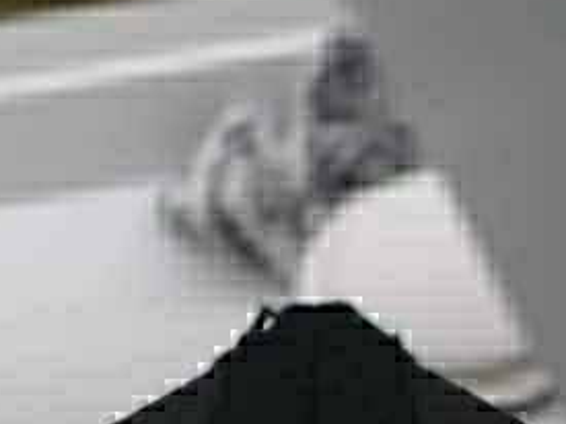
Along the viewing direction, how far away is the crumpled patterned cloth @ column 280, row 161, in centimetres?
97.8 centimetres
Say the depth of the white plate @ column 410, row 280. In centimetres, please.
88.5 centimetres
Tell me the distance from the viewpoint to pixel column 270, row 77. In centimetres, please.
95.8 centimetres
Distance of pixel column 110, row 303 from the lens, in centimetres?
97.9 centimetres
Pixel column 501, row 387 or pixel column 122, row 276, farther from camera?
Pixel column 122, row 276
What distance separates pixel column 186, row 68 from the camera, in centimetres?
95.6 centimetres
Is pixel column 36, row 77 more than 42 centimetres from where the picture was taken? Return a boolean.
True
